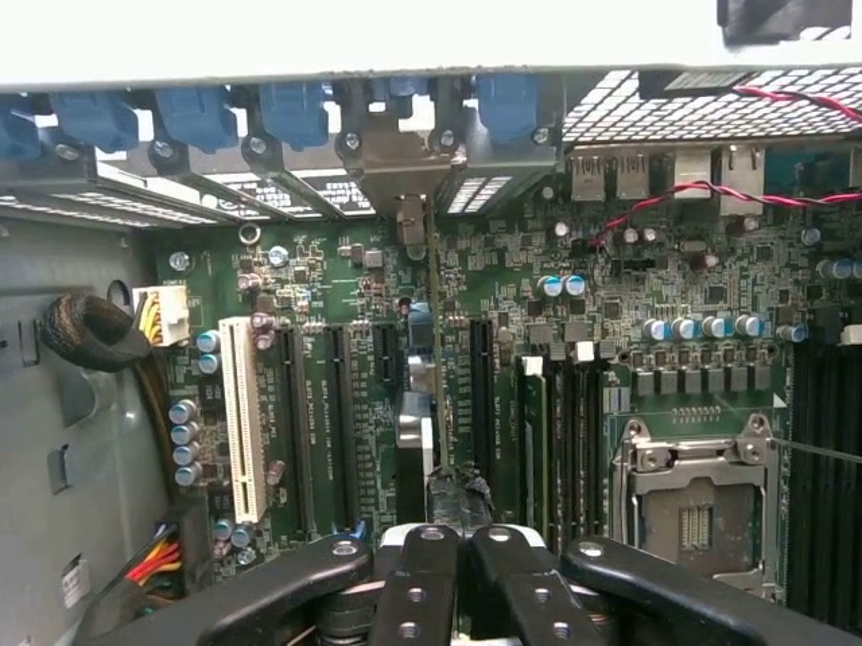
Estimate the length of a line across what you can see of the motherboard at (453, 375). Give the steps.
Real size ≈ 27.4 cm
Edges: (171, 365), (792, 387)
Apparent size = √((792 − 171)² + (387 − 365)²) = 621 px
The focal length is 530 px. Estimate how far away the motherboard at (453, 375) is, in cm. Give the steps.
Depth = focal length × real size / apparent size = 530 × 27.4 / 621 = 23.4 cm
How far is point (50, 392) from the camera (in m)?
0.169
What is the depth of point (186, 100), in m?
0.098
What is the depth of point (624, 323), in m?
0.230
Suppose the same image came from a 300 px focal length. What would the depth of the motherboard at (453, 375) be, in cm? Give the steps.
Depth = focal length × real size / apparent size = 300 × 27.4 / 621 = 13.2 cm
